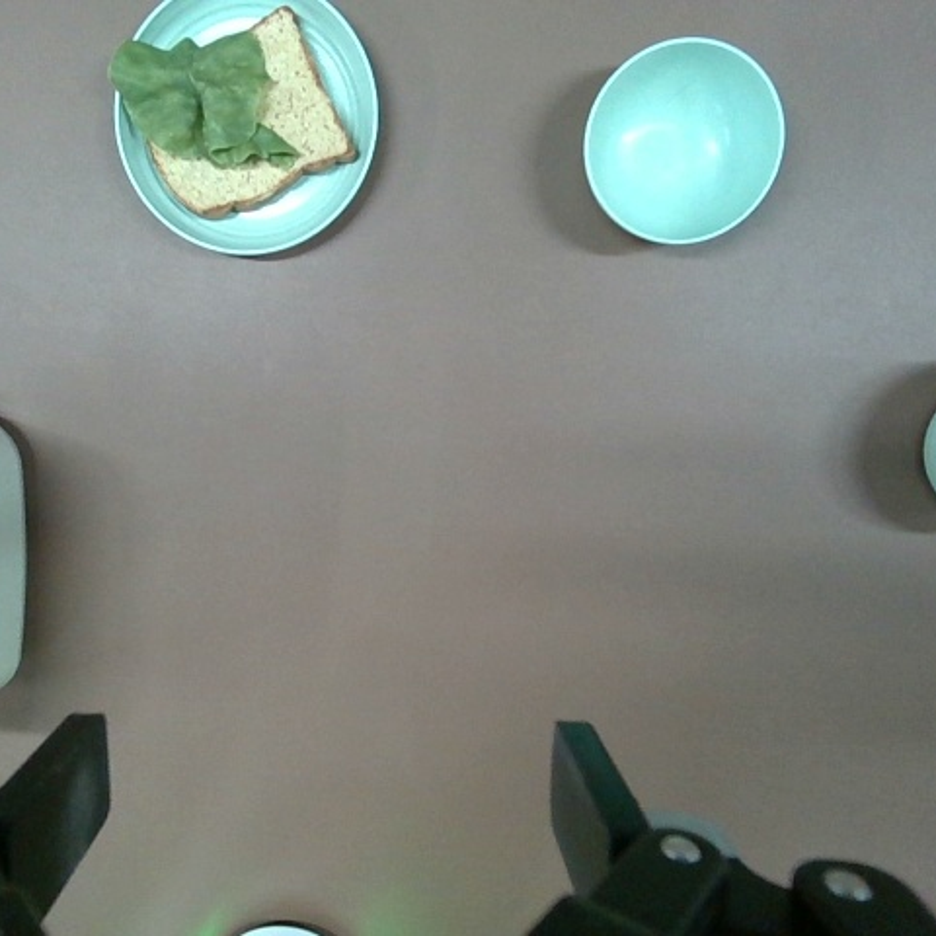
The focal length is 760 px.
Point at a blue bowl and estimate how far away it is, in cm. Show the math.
Pixel: (687, 121)
Opposite edges: (615, 72), (753, 210)
Span in pixels = √((753 − 615)² + (210 − 72)²) = 195 px
Real span ≈ 13.6 cm
Depth = focal length × real span / span in pixels = 760 × 13.6 / 195 = 53.0 cm
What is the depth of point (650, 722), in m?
0.647
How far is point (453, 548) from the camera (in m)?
0.632
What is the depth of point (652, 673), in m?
0.639
